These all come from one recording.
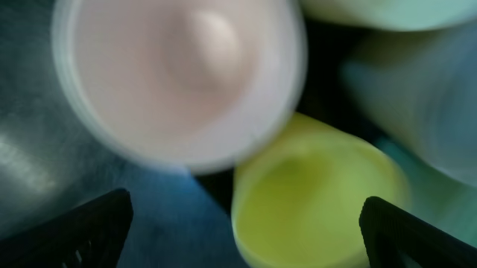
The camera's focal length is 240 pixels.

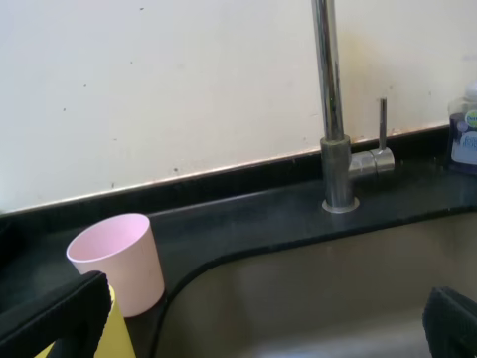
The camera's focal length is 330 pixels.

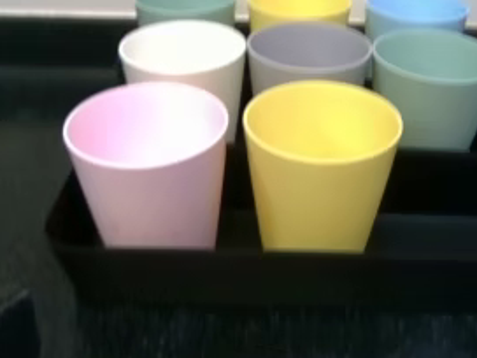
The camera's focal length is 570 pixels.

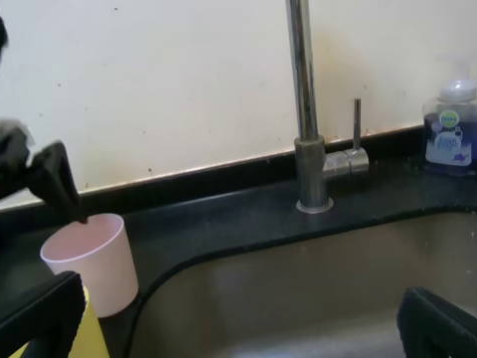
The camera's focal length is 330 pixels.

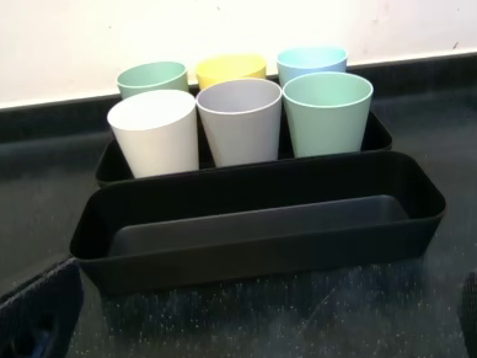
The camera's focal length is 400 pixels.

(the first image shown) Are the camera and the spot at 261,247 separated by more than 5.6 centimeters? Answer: yes
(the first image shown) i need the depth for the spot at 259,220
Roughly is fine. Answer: about 12 centimeters
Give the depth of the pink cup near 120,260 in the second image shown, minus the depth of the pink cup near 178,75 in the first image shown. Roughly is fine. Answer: 14 centimeters
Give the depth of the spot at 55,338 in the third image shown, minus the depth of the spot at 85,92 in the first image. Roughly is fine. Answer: 20 centimeters
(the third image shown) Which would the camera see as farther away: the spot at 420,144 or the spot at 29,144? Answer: the spot at 29,144
